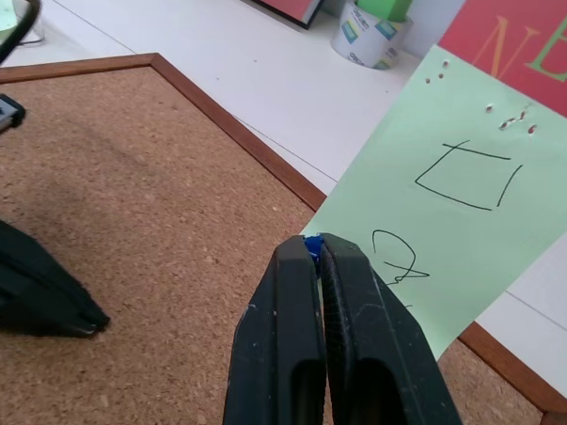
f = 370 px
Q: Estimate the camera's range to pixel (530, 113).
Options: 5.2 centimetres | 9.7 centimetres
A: 9.7 centimetres
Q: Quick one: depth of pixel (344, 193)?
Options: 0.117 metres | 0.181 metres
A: 0.117 metres
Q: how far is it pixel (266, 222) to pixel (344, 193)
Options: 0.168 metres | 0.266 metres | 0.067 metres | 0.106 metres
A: 0.106 metres
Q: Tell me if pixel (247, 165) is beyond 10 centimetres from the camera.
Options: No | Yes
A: Yes
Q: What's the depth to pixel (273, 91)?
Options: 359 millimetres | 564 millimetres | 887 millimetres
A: 359 millimetres
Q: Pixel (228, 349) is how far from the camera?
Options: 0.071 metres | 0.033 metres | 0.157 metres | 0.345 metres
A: 0.157 metres
